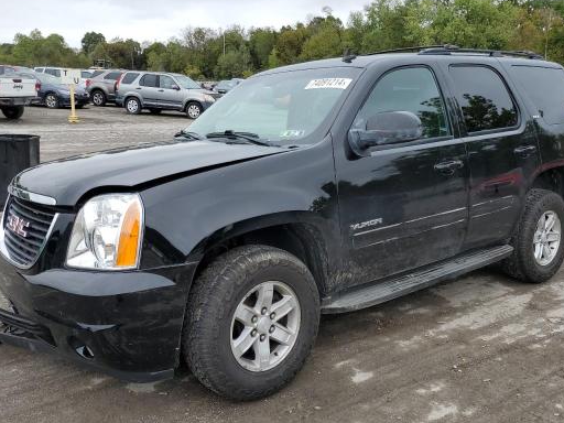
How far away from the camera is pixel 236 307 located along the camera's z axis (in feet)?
9.79

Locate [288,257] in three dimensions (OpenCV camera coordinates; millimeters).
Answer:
(33, 245, 3178)

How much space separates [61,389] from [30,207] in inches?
39.9

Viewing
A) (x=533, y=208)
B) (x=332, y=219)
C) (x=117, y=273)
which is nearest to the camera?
(x=117, y=273)

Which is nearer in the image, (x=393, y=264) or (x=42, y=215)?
(x=42, y=215)

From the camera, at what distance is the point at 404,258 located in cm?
390

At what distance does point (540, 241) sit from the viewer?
5.05 metres

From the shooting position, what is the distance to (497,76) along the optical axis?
4.78 metres

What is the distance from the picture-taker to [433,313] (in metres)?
4.43

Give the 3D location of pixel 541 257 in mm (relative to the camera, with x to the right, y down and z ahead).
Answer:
(2249, 396, 5089)

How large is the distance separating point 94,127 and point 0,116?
5.21m

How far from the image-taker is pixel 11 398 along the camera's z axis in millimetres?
3178

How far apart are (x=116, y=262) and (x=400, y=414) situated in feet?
5.33

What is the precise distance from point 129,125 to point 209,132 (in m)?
16.5

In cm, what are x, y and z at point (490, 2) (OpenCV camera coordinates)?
(1888, -1885, 5390)

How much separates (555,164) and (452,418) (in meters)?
2.89

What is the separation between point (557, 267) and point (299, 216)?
3128 millimetres

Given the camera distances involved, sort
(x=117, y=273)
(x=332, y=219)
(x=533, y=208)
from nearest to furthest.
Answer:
(x=117, y=273), (x=332, y=219), (x=533, y=208)

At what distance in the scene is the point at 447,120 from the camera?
13.8 ft

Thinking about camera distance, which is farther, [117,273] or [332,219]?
[332,219]

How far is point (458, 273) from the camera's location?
425cm

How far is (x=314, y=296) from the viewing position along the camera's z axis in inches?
130

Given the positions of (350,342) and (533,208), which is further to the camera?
(533,208)
